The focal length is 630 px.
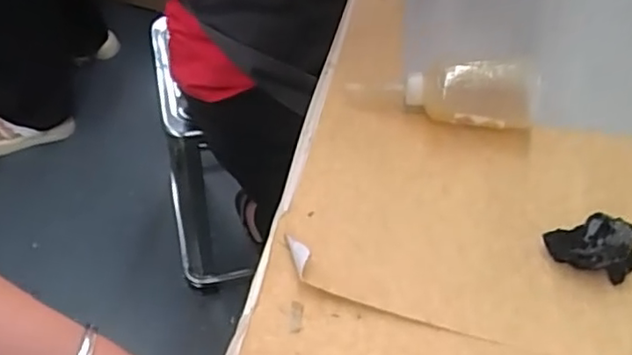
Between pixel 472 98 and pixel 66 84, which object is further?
pixel 66 84

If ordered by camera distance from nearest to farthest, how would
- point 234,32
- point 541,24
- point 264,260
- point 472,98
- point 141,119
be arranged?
point 264,260
point 472,98
point 541,24
point 234,32
point 141,119

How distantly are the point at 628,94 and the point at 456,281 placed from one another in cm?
32.3

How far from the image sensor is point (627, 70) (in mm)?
682

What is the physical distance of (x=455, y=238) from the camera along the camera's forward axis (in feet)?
1.737

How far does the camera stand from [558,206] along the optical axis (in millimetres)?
545

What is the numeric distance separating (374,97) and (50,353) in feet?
1.222

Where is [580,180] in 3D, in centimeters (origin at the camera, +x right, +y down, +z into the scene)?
(23.0, 0.3, 56.1)

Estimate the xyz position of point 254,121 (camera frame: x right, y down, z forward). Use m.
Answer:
(-0.084, -0.076, 0.862)

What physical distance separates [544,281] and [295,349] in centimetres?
20.6

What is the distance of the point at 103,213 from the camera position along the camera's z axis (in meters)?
1.526

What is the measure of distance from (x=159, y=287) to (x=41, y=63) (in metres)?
0.724

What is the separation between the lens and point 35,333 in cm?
33.2

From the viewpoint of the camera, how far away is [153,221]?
4.728ft

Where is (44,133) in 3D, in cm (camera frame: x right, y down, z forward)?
(-67.3, -11.0, 153.5)

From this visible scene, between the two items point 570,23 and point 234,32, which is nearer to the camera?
point 570,23

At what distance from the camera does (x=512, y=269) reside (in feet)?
1.691

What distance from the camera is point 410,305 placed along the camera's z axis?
1.606ft

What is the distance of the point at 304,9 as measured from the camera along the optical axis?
0.779 meters

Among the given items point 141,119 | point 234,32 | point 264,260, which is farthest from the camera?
point 141,119

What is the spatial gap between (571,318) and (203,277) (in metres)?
0.897

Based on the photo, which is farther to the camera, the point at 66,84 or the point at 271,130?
the point at 66,84

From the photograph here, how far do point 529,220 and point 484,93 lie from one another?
4.63 inches
